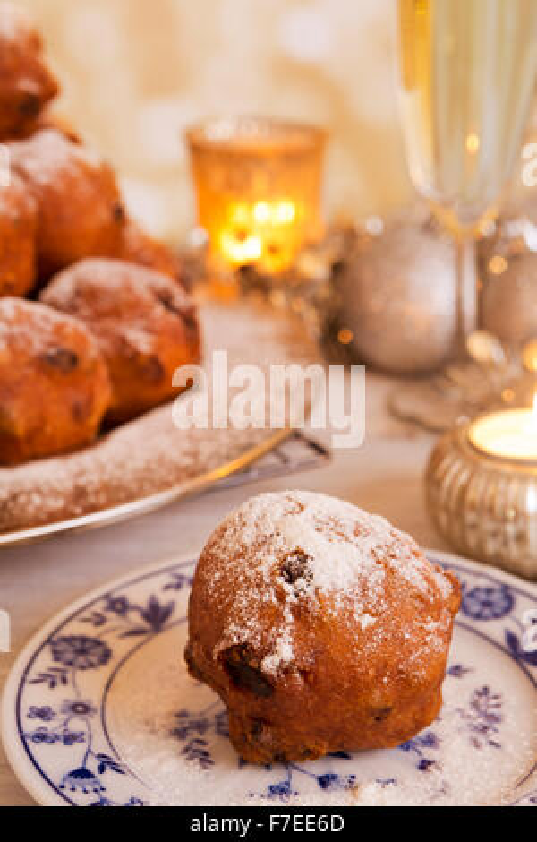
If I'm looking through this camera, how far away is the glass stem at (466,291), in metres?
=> 0.609 metres
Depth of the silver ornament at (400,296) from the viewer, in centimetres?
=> 61.6 centimetres
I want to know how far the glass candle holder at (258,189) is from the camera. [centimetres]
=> 70.5 centimetres
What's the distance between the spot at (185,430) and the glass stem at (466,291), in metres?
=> 0.150 metres
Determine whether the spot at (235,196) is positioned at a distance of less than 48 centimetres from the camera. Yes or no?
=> No
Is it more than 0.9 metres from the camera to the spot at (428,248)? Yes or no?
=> No
